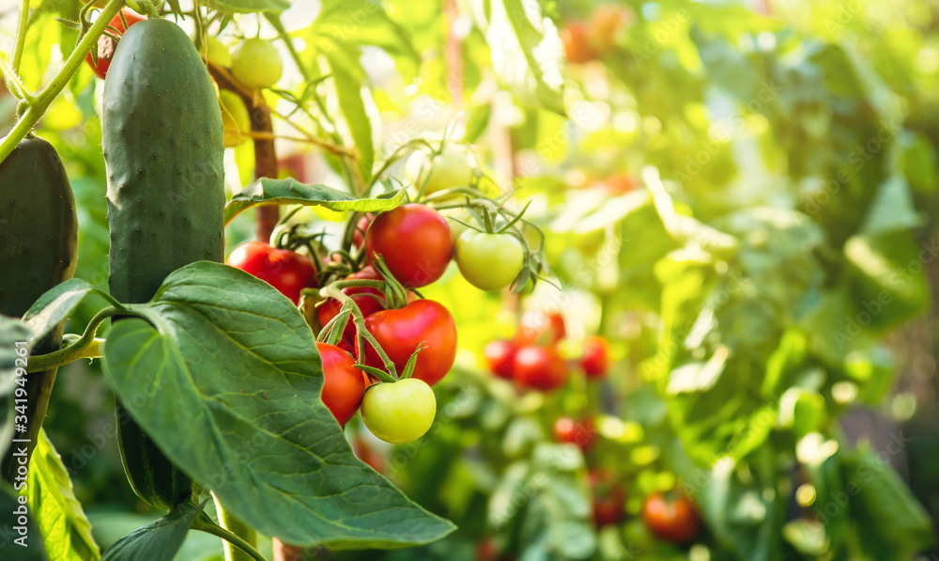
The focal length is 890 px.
Q: Which is the closer of the two, the surface at (421, 166) or the green unripe tomato at (399, 410)?
A: The green unripe tomato at (399, 410), by the look of it.
Q: Which is the closer of the two, the surface at (130, 339) or the red ripe tomato at (411, 335)?
A: The surface at (130, 339), by the look of it.
Q: Estimate the camera's range to the green tomato leaf at (253, 413). I need it in m.
A: About 0.346 m from the camera.
Q: the depth at the cucumber at (158, 195) in m?
A: Roughly 0.379 m from the viewpoint.
Q: Please tell me the depth of the surface at (145, 104) as seen from the camera. I need it in m.
A: About 0.373 m.
